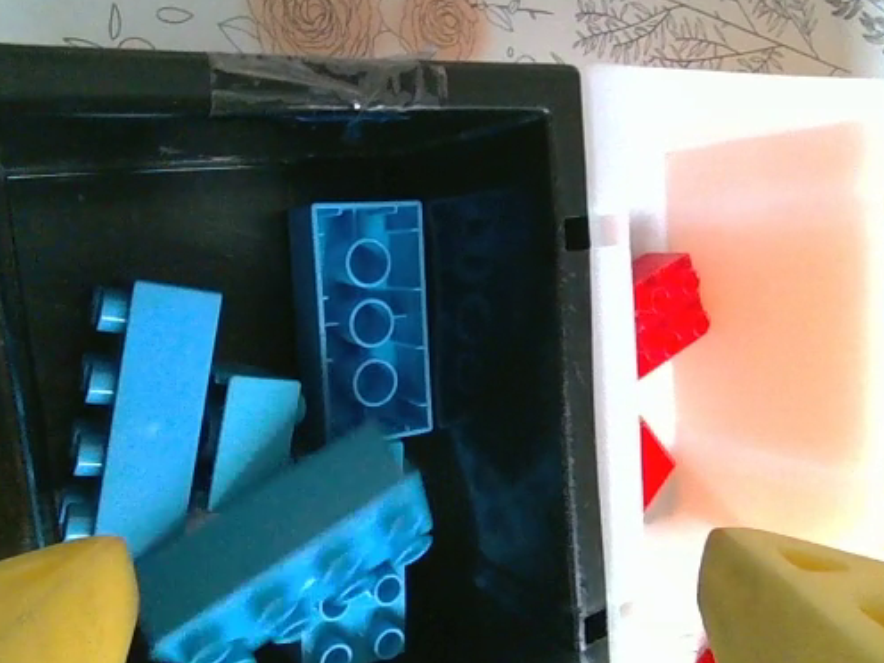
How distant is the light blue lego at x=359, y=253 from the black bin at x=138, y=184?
5.9 cm
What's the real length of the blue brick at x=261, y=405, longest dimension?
2.6 cm
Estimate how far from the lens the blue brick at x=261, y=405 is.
16.1 cm
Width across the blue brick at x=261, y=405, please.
1.8 cm
